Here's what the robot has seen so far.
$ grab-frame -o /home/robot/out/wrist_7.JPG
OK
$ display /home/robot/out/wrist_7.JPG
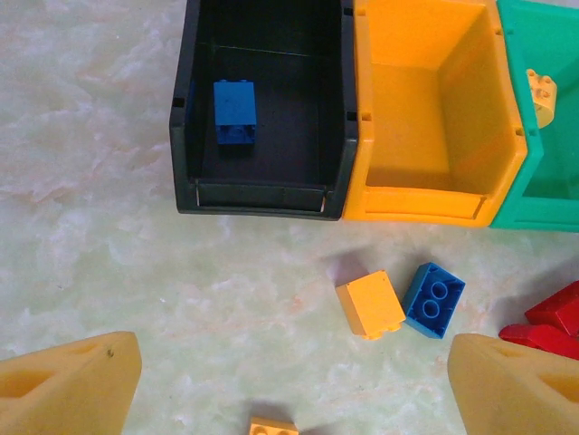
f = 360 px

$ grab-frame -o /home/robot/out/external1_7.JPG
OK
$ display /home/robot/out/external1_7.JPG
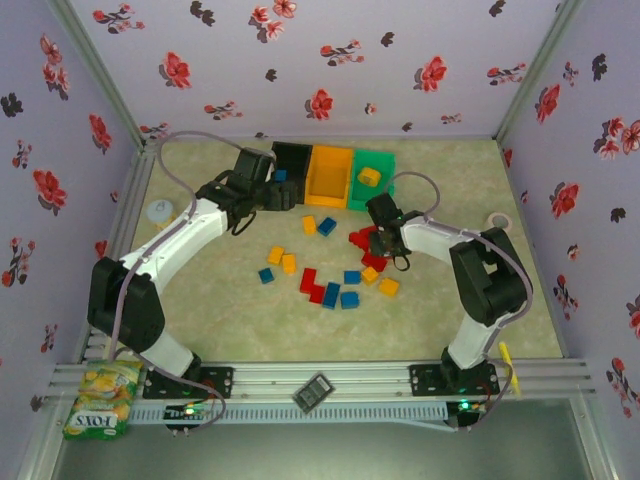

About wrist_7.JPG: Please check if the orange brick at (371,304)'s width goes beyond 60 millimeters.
No.

